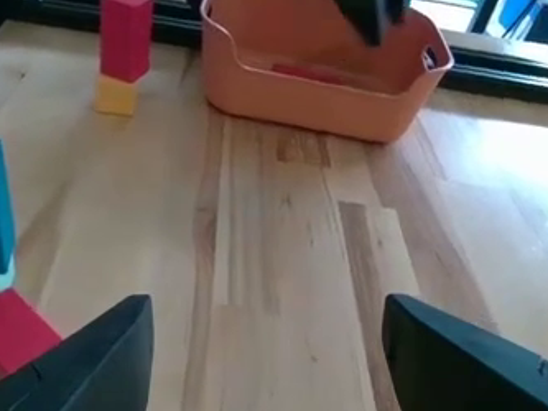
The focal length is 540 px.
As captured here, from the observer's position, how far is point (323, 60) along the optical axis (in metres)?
0.554

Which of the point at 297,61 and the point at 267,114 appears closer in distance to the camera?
the point at 267,114

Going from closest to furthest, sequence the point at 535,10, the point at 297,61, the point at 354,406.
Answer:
the point at 354,406, the point at 297,61, the point at 535,10

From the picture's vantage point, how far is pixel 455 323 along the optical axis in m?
0.093

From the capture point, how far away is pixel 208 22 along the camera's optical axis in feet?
1.392

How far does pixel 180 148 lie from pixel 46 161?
3.92 inches

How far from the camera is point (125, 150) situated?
39.9 cm

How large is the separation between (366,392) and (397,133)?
0.253 metres

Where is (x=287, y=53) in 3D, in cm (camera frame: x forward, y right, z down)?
(54.7, 1.2, -15.3)

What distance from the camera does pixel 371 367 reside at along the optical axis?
11.61 inches

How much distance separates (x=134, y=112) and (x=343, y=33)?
0.227 metres

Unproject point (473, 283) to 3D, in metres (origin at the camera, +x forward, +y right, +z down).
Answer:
(0.366, 0.131, 0.052)

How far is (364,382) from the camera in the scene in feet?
0.940

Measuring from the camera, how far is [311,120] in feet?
1.506

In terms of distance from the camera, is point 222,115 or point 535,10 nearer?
point 222,115

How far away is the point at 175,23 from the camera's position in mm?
547

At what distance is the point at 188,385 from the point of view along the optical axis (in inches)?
10.26

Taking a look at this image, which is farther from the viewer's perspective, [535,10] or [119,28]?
[535,10]

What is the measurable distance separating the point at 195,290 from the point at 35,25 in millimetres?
374

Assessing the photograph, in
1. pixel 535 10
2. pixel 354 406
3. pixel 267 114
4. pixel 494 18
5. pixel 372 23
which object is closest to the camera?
pixel 354 406

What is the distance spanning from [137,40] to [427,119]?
0.939ft

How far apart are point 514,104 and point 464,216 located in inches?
9.42

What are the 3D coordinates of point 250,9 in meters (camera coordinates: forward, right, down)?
(0.517, -0.023, -0.187)
